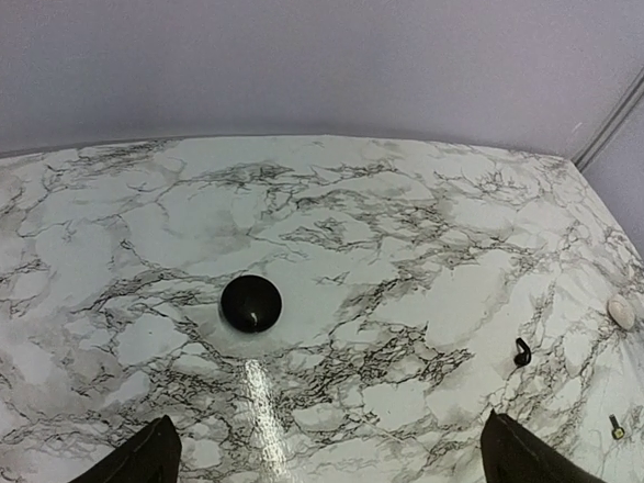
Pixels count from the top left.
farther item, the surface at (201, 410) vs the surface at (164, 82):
the surface at (164, 82)
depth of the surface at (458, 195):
47.8 cm
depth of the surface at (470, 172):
52.3 cm
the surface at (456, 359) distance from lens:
32.1 cm
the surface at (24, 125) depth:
32.9 cm
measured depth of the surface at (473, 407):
29.3 cm
